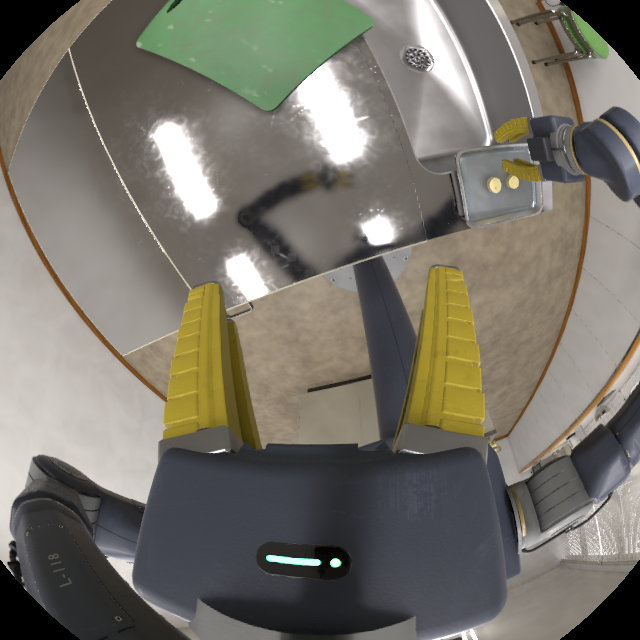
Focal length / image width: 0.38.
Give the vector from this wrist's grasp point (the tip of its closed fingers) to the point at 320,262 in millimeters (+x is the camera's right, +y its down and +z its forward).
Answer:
(-2, -102, 322)

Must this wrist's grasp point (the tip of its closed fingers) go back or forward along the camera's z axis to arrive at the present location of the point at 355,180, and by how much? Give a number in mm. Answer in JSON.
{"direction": "forward", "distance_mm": 217}

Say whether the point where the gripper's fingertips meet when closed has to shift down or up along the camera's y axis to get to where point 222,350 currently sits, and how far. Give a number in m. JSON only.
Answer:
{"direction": "down", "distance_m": 0.025}

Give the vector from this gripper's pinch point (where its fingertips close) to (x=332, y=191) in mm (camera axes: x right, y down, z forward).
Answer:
(19, -211, 232)

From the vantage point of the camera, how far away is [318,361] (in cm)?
185.7

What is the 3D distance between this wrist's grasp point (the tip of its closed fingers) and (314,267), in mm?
342

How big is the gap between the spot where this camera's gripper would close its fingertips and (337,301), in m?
1.357

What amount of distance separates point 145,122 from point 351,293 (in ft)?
4.338

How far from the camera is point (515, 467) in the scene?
2693 millimetres

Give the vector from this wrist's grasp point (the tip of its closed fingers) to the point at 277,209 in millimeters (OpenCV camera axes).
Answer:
(-80, -188, 254)

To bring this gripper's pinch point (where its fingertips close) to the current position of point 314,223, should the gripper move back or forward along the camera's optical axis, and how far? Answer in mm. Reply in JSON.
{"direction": "forward", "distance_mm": 271}

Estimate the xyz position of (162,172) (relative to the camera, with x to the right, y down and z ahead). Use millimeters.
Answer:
(-307, -288, 337)

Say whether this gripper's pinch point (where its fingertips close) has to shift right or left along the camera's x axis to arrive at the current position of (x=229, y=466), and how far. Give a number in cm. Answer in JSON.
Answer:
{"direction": "left", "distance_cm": 2.5}

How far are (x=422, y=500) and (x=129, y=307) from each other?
77.7cm

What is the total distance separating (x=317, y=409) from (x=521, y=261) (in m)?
1.899

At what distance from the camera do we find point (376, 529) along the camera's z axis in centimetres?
3.5

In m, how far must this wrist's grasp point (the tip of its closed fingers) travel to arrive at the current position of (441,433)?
0.107

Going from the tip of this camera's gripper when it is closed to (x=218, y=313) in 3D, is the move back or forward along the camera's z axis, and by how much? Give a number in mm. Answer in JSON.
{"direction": "back", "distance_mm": 37}

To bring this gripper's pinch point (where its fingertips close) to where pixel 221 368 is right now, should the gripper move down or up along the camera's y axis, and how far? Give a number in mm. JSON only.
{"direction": "down", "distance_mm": 30}

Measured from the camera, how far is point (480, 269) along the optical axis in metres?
1.291
